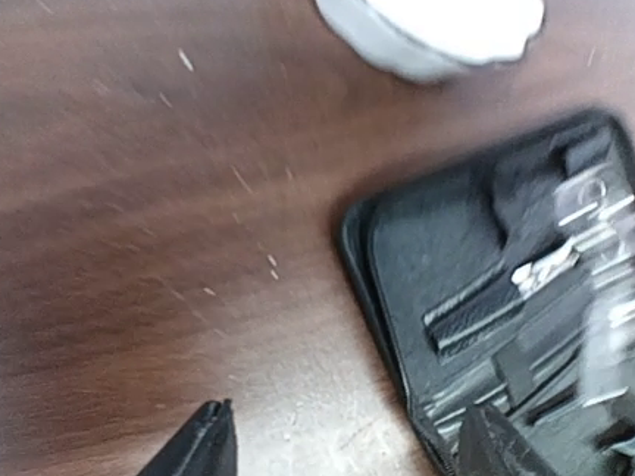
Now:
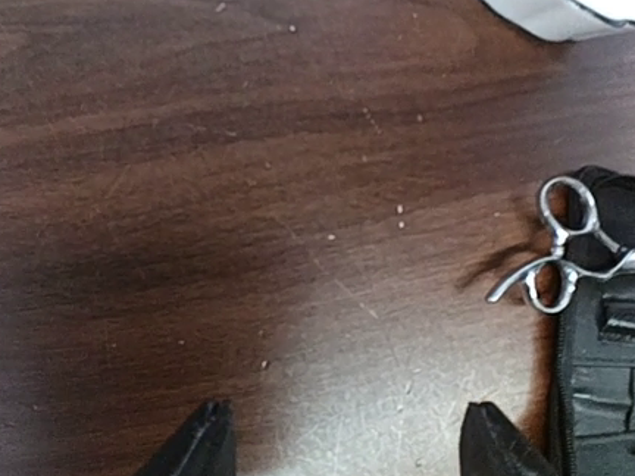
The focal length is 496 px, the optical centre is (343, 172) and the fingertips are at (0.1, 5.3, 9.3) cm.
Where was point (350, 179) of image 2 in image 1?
[224, 238]
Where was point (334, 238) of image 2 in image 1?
[213, 292]
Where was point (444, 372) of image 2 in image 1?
[327, 403]
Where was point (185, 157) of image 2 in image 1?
[77, 231]
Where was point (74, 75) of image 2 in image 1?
out of view
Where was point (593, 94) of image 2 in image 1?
[469, 129]
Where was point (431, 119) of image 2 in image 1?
[300, 174]
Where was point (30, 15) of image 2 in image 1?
out of view
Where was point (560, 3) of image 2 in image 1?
[421, 56]
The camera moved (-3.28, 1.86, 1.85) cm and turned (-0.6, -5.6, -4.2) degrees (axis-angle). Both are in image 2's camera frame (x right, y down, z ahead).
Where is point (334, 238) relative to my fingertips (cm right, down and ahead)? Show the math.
Same point in image 1: (213, 292)
Lens distortion: too large to triangulate
Depth ≈ 17.0 cm
Right of the camera = (x − centre x) × depth ÷ focal length = (334 − 343) × 17.0 ÷ 496 = -0.3 cm
Down from the camera = (y − centre y) × depth ÷ focal length = (238 − 172) × 17.0 ÷ 496 = 2.3 cm
From the fingertips = (right, down, depth) − fingertips = (-0.3, 2.3, 17.0) − (0.1, 5.3, 9.3) = (-0.4, -3.0, 7.7) cm
If I closed now, would that point be between the fingertips? no
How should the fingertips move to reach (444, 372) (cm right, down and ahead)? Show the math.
Same point in image 1: (327, 403)
Lens distortion: too large to triangulate
Depth ≈ 17.2 cm
Right of the camera ≈ 3.8 cm
Down from the camera ≈ 7.5 cm
From the fingertips = (right, down, depth) − fingertips = (3.8, 7.5, 17.2) − (0.1, 5.3, 9.3) = (3.7, 2.2, 7.9) cm
If I closed now, would that point be between the fingertips? no
